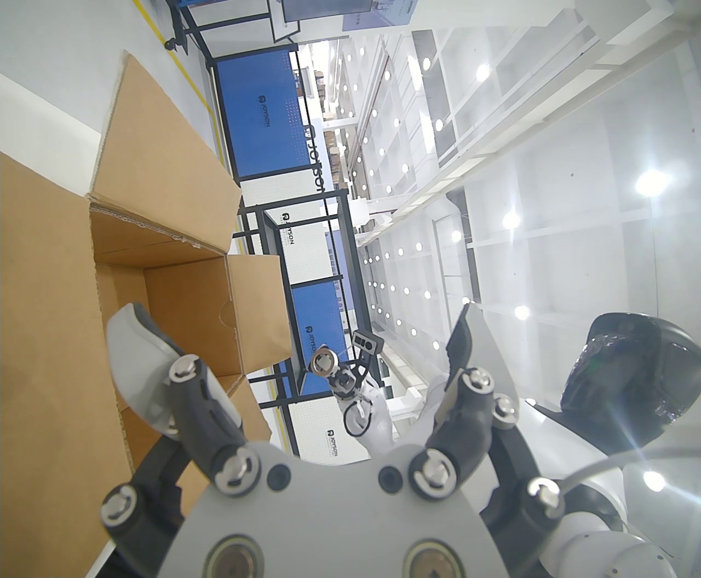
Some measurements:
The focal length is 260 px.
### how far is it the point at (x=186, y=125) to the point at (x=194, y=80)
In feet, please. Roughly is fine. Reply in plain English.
The straight-line distance between the point at (x=186, y=125) and the point at (x=194, y=80) is 11 ft.

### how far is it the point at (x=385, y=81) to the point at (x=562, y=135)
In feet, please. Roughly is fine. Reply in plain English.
The straight-line distance between the point at (x=385, y=81) and the point at (x=562, y=135) is 11 ft.

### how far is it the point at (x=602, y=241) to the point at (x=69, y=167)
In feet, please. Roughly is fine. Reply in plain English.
The straight-line distance between the point at (x=602, y=241) and the point at (x=69, y=167) is 16 ft.

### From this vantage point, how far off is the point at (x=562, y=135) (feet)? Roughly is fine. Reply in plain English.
In this image, the depth of the point at (x=562, y=135) is roughly 11 ft.

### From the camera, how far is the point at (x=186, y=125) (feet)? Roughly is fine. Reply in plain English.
The estimated depth of the point at (x=186, y=125) from the camera is 1 ft.

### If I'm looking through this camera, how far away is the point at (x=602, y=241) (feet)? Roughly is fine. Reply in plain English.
The z-distance from the camera to the point at (x=602, y=241) is 11 ft.

